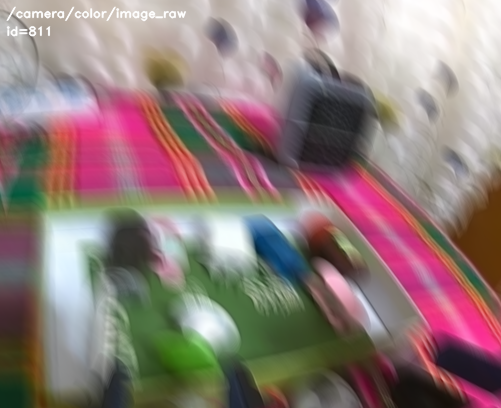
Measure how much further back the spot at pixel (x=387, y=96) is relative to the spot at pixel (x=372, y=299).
46.7 cm

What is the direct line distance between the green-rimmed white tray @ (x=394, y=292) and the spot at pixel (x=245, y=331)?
11.9 cm

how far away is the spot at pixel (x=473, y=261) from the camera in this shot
96.1 cm

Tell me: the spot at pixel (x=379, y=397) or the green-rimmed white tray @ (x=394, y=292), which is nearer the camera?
the spot at pixel (x=379, y=397)

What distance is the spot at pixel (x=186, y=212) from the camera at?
26.2 cm

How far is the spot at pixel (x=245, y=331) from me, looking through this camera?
21.0 cm

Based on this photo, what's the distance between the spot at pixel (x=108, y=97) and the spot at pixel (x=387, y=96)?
57.2 cm

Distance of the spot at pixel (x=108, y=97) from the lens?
52.2 cm

